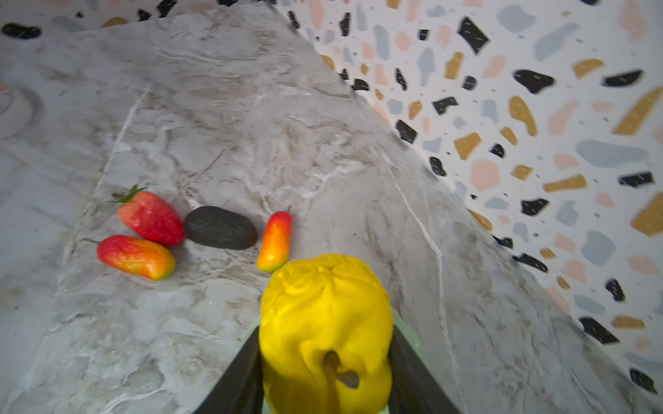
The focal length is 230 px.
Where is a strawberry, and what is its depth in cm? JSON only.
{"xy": [146, 213], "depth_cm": 27.7}
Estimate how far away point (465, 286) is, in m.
0.40
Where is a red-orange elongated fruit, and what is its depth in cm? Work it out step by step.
Location: (275, 250)
Edge pixels: (263, 238), (289, 245)
Size in the image = √((289 - 263)² + (245 - 238)²) = 27 px
True size ≈ 3.6 cm
Depth = focal length × true size / size in the image = 230 × 3.6 / 27 = 30.7 cm
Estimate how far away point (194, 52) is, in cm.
46.1
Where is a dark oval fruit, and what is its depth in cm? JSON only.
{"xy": [215, 227], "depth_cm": 28.9}
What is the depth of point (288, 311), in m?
0.08
